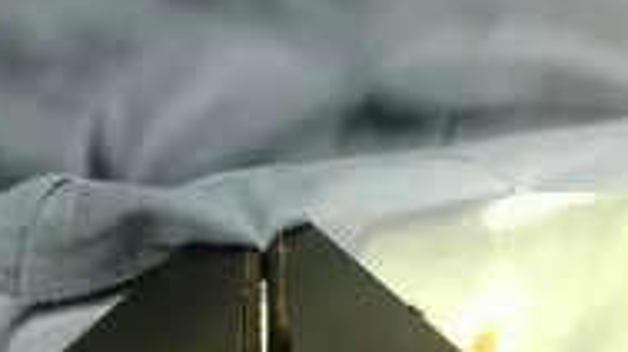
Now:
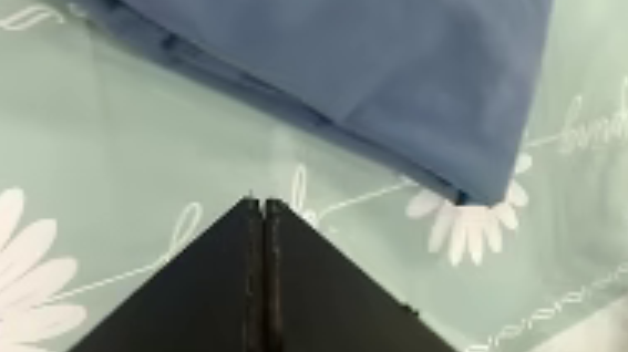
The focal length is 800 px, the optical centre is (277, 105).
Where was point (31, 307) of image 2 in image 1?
out of view
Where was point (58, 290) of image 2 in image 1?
out of view
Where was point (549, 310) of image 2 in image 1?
out of view
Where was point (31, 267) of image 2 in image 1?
out of view
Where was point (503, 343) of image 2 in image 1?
out of view
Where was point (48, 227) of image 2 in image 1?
out of view
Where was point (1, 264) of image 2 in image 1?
out of view
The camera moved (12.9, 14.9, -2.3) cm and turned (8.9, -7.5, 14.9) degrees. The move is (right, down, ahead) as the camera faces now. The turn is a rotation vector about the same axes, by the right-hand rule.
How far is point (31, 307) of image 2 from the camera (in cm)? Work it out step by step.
In image 1: out of view, so can't triangulate
Estimated depth: about 31.7 cm
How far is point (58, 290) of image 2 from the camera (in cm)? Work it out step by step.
In image 1: out of view, so can't triangulate
Estimated depth: about 32.4 cm
